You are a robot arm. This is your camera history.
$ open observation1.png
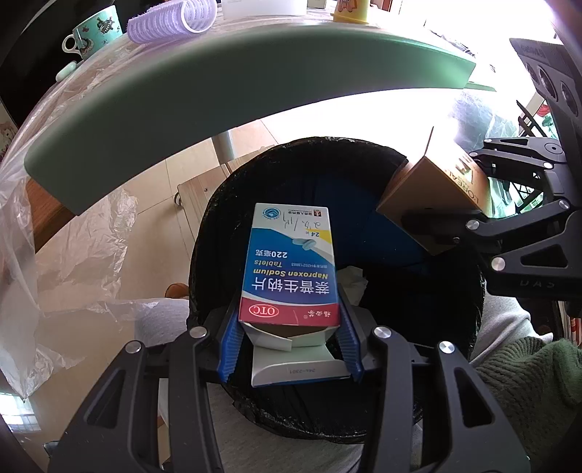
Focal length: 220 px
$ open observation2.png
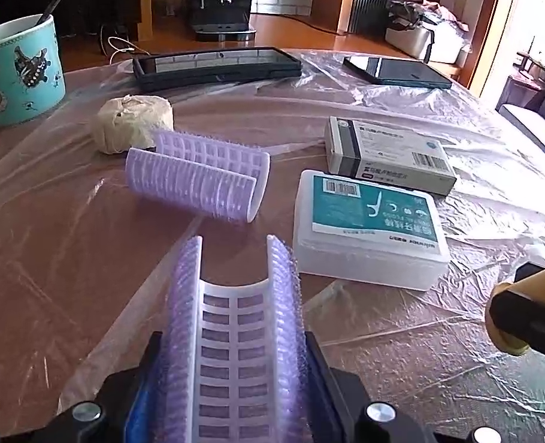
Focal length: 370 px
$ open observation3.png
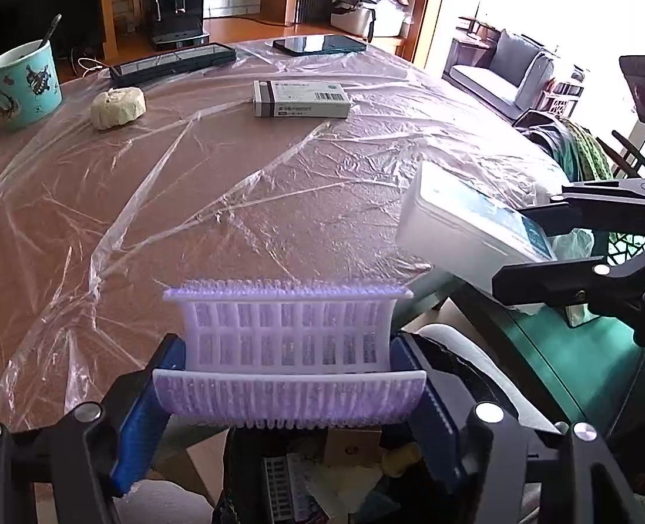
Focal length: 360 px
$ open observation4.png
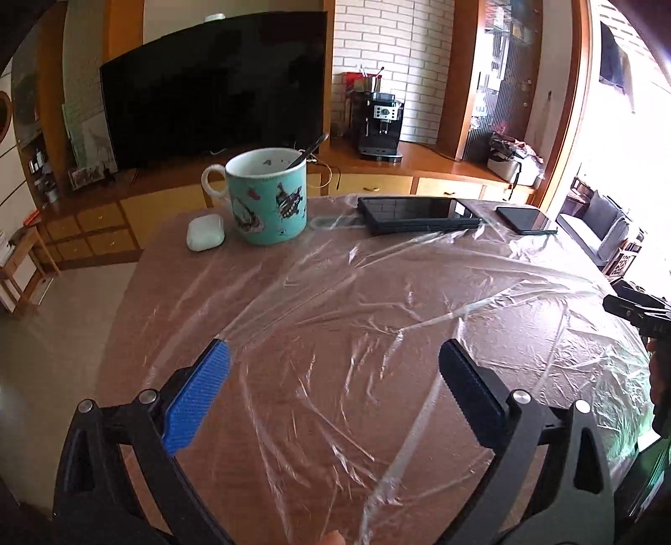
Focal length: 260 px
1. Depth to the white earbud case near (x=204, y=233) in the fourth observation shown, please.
25.1 cm
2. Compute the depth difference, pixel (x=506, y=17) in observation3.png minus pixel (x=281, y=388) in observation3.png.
224.6 cm
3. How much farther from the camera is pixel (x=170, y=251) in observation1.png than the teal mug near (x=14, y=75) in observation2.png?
55.0 cm
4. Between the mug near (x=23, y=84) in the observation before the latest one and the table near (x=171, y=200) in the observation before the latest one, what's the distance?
24.4 cm
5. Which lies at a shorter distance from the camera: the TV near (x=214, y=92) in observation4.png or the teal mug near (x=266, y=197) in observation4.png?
the teal mug
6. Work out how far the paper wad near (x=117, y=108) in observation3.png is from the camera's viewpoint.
27.0 cm
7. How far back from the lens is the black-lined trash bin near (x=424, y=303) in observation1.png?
20.2 cm
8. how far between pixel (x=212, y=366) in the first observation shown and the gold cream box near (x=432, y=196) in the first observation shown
13.0 cm
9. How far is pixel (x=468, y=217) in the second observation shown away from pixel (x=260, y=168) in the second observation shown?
15.5 cm
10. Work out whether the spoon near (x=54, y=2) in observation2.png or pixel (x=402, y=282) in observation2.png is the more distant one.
the spoon near (x=54, y=2) in observation2.png
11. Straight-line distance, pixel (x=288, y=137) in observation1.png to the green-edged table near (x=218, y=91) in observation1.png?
108.9 cm
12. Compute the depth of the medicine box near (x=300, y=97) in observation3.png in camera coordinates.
32.1 cm
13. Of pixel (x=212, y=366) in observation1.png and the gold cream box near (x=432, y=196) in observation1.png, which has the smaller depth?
pixel (x=212, y=366) in observation1.png
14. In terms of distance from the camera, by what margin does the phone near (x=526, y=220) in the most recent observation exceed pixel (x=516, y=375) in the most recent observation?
17.4 cm
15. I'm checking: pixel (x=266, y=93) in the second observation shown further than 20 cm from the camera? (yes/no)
yes
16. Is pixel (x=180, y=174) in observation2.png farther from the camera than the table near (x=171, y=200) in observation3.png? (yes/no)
no
